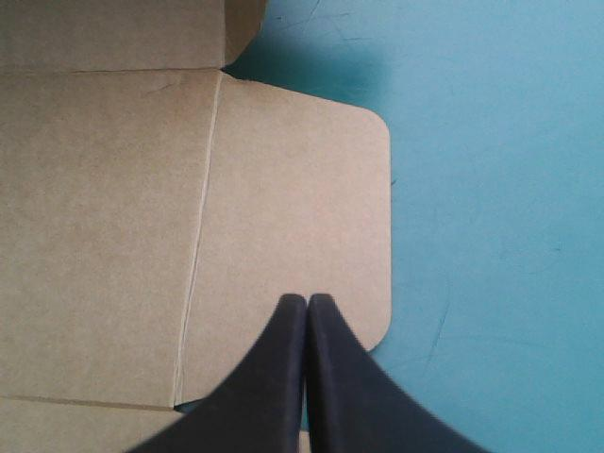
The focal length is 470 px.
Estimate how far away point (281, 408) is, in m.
0.070
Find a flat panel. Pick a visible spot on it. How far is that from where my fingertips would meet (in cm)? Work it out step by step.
Where the fingertips would meet: at (306, 327), depth ~ 12.2 cm
Flat panel: at (311, 207), depth ~ 25.0 cm
Forward = object depth - fingertip depth = 25.0 - 12.2 = 12.8 cm
Right of the fingertips ~ 0.4 cm
Down from the fingertips ~ -3.1 cm
Straight-line distance = sqrt(forward**2 + right**2 + down**2) = sqrt(12.8**2 + 0.4**2 + (-3.1)**2) = 13.2 cm
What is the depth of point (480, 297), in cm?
22.7
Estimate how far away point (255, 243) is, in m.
0.244
